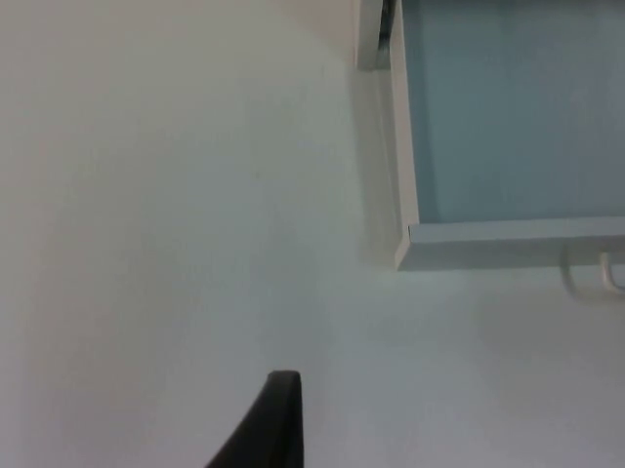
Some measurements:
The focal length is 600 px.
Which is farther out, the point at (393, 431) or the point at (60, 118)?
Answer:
the point at (60, 118)
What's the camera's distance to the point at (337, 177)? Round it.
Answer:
roughly 44 centimetres
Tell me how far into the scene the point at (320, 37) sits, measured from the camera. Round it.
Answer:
roughly 49 centimetres
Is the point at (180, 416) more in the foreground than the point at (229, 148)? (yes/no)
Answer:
yes
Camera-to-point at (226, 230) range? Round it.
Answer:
roughly 42 centimetres
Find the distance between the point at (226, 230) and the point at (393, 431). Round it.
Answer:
roughly 18 centimetres
